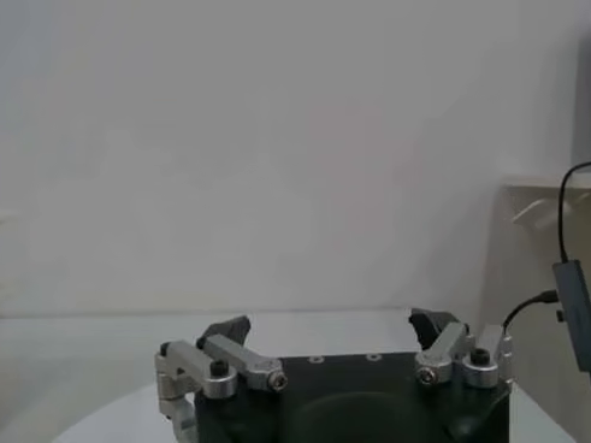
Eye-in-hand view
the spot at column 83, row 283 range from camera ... 66 cm.
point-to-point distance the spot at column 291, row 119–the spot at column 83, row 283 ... 43 cm.
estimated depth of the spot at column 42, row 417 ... 37 cm.
